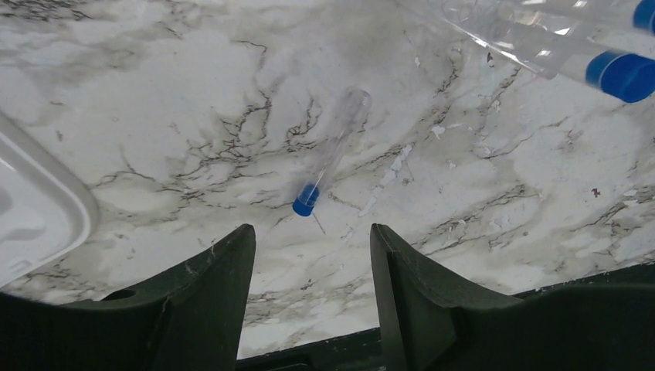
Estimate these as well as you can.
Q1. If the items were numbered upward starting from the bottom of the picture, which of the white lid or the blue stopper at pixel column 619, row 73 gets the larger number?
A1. the blue stopper

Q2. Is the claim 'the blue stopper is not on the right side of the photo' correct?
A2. no

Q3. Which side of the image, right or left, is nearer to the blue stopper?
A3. right

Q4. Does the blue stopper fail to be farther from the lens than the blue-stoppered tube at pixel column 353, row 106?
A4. yes

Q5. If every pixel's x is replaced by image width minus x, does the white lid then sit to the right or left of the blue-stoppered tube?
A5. right

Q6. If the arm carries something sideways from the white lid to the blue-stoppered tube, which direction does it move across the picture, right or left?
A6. right

